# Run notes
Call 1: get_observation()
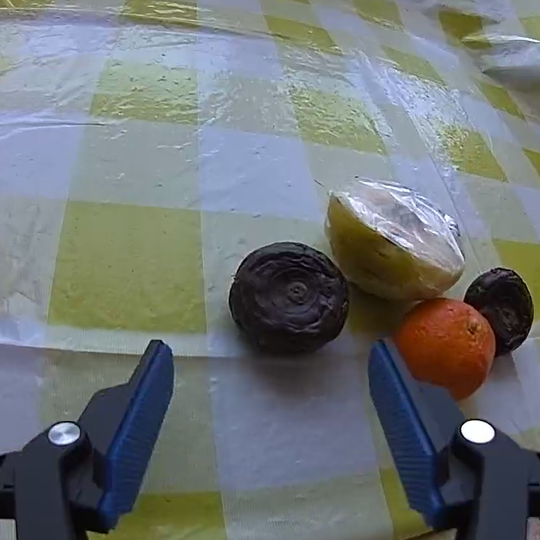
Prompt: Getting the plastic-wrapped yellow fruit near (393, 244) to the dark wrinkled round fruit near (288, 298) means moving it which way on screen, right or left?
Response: left

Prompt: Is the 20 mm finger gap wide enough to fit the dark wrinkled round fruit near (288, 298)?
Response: nope

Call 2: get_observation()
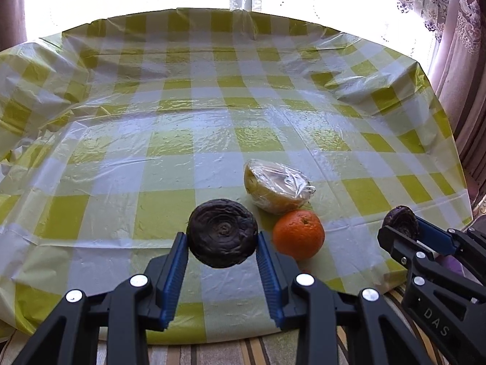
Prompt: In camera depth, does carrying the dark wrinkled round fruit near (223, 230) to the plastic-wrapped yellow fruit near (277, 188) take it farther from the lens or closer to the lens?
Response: farther

